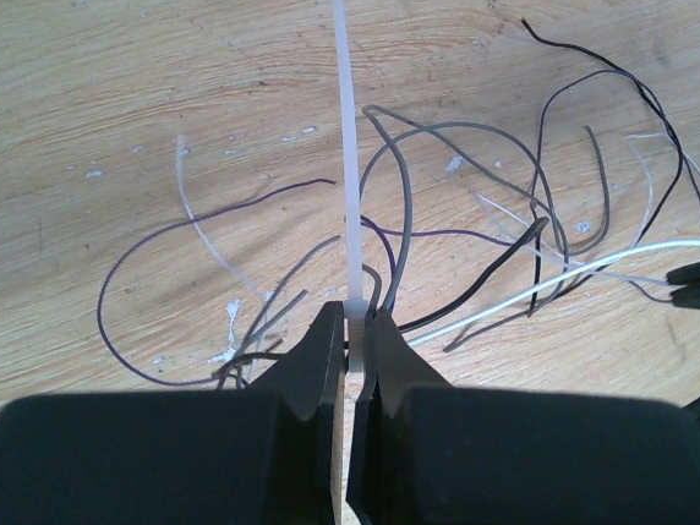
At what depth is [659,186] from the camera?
1.270ft

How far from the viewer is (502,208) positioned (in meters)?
0.348

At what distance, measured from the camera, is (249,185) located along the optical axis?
11.87 inches

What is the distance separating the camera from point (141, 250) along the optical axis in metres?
0.282

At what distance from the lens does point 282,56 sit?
1.026ft

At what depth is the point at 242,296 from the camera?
29.6cm

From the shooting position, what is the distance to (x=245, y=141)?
30.3 centimetres

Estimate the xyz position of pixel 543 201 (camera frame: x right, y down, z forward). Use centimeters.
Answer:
(14.6, -4.6, 35.7)

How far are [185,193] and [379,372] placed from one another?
0.236m

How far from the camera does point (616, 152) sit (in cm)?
37.8

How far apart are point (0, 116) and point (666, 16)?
1.646 feet

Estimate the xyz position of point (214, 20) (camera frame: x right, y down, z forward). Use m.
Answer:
(-0.086, -0.154, 0.303)

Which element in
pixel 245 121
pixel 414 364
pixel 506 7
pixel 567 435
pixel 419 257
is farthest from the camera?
pixel 506 7

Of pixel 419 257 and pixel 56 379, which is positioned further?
pixel 419 257

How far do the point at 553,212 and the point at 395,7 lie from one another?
188 millimetres

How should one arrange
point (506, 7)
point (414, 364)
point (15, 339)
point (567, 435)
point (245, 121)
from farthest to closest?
point (506, 7)
point (245, 121)
point (15, 339)
point (414, 364)
point (567, 435)

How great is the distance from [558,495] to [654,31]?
0.488 meters

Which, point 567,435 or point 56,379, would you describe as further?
point 56,379

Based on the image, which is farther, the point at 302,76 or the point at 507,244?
the point at 507,244

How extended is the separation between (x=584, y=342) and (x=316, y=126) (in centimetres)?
25.3

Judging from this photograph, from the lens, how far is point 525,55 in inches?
14.27

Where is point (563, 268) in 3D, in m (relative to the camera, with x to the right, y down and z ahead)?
(0.161, 0.005, 0.358)

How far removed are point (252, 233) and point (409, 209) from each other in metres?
0.105
